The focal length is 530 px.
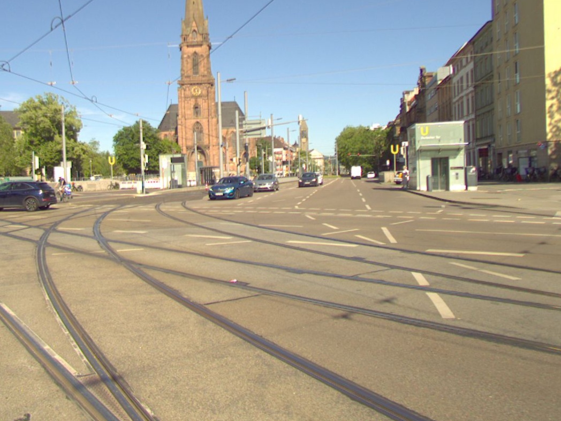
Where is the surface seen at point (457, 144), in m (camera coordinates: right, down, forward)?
(10.86, -4.07, 36.11)

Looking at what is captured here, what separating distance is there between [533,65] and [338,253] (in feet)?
149

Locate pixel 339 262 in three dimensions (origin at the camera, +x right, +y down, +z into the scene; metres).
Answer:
(1.01, 0.89, 10.03)

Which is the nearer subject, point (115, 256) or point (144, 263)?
point (144, 263)

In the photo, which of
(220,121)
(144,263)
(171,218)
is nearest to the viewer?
(144,263)

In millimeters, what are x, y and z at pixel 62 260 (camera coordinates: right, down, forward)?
(-4480, 1025, 10476)

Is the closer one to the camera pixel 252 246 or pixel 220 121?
pixel 252 246

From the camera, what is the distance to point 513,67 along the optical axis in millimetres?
55736

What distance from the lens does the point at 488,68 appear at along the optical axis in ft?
212

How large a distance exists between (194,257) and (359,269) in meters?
3.31

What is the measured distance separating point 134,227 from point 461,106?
69935mm

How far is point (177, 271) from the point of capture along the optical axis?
9034mm

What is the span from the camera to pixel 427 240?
12.8m

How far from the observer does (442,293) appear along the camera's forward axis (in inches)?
291

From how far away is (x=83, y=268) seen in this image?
9.34 m

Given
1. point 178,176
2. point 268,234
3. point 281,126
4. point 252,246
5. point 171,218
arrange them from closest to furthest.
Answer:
point 252,246 < point 268,234 < point 171,218 < point 281,126 < point 178,176

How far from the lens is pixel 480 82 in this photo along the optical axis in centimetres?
6821

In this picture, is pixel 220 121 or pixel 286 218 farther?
pixel 220 121

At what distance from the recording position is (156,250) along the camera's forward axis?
11.7 meters

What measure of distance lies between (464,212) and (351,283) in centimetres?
1546

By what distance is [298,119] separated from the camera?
46.6 m

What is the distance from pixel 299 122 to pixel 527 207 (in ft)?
82.9

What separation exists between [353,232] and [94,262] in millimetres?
7386
